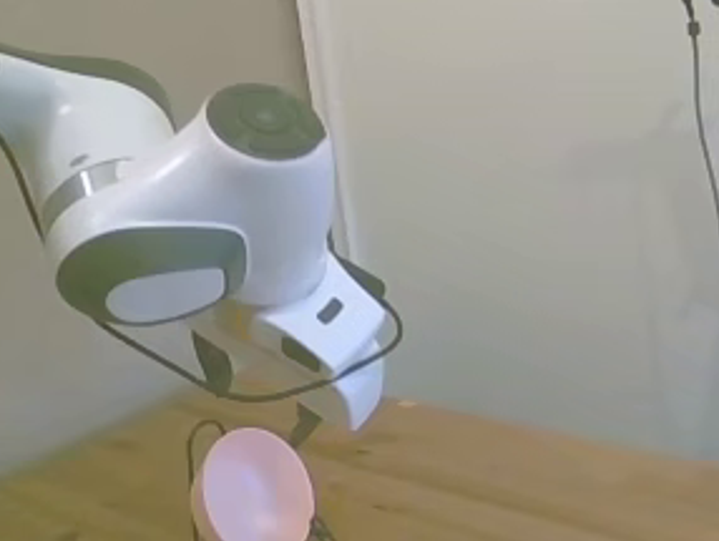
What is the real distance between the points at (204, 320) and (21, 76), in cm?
23.6
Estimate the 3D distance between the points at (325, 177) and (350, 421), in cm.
20.2
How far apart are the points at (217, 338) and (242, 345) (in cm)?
2.8
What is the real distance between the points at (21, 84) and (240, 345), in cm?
25.1
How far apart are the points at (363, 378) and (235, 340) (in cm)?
11.3
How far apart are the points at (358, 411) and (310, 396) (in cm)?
4.4
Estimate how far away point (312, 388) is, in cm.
71.4
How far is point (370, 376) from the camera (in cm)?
69.3
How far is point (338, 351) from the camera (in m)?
0.657
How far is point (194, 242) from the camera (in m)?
0.563
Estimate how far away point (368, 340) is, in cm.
67.3
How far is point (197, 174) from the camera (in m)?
0.557
